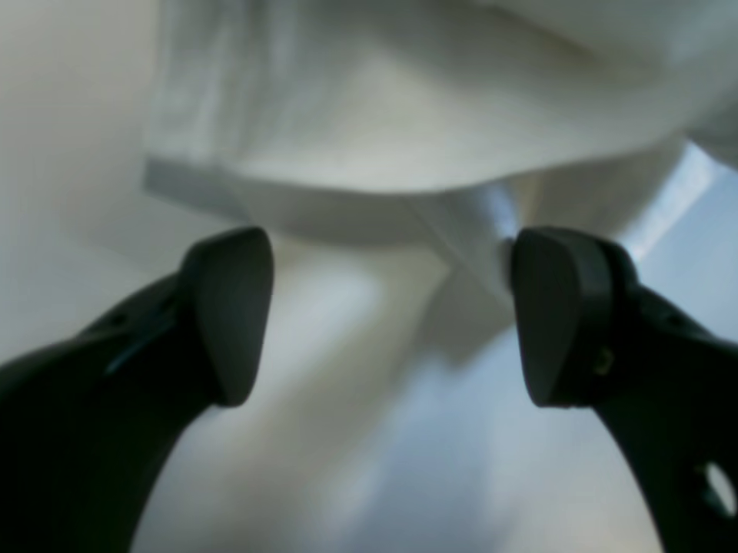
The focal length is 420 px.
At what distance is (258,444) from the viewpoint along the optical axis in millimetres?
125

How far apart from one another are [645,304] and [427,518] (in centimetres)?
10.5

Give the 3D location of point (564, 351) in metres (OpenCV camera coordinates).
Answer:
(0.036, 0.014, 0.074)

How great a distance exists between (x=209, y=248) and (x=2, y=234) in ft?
0.208

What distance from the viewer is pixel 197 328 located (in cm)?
7.6

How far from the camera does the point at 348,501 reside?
0.131 metres

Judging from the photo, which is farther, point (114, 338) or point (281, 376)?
point (281, 376)

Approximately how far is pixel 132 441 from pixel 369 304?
0.070 m

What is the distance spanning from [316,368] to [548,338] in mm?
70

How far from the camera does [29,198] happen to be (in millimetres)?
106

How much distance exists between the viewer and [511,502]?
14.2cm

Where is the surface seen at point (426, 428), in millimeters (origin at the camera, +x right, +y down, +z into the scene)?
(19, 49, 133)

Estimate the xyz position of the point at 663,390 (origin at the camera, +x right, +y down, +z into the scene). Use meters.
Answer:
(0.049, 0.019, 0.065)

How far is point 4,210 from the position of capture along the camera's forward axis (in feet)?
0.347

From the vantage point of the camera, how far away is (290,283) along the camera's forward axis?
12.2 cm

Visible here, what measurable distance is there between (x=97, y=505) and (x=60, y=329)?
0.063 metres

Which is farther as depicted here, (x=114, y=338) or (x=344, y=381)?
(x=344, y=381)

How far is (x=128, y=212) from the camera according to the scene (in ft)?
0.367

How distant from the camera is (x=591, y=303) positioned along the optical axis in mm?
69

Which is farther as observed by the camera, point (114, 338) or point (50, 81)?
point (50, 81)

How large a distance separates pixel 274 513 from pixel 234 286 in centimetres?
8.1
